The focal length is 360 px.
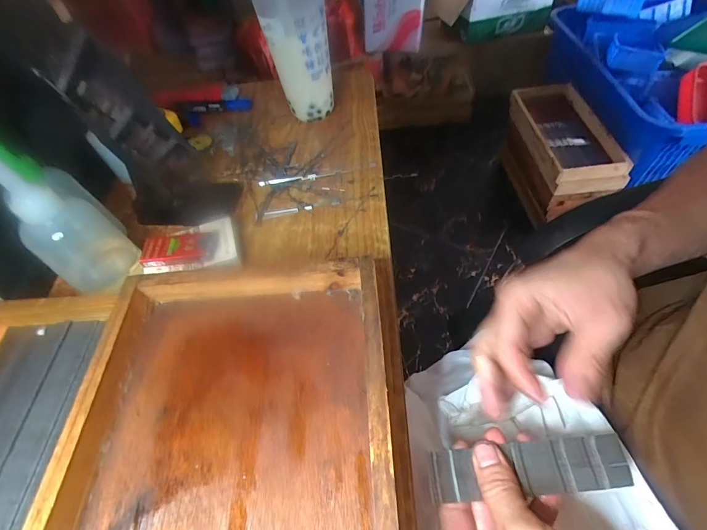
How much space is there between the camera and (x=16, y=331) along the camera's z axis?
0.336 metres

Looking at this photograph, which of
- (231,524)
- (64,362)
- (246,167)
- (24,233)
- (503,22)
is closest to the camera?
(231,524)

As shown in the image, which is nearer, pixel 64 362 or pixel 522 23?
pixel 64 362

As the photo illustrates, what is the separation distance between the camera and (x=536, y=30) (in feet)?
5.086

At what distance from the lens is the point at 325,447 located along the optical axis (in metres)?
0.223

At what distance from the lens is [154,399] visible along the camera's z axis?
0.249 meters

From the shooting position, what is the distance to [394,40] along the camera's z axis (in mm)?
1577

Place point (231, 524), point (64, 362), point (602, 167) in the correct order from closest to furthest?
point (231, 524) → point (64, 362) → point (602, 167)

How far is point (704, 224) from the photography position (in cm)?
30.6

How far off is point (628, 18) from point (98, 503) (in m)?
1.812

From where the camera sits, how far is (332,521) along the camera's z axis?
20.2 centimetres

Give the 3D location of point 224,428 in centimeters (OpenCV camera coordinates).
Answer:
(-8.4, 10.8, 23.5)

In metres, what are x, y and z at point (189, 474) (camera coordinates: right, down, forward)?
(-0.102, 0.130, 0.222)

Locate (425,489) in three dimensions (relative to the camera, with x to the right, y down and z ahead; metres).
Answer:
(0.063, 0.197, 0.313)

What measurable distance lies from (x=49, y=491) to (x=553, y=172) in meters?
1.214

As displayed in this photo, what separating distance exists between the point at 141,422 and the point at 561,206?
1.201 metres

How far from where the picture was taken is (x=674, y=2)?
49.42 inches

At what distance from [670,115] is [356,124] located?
41.52 inches

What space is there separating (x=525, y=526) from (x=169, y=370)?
247 millimetres

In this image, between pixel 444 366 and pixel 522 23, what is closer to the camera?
pixel 444 366

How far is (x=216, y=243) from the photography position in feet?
1.130

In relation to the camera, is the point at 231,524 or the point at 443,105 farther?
the point at 443,105

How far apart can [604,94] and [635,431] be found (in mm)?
1231
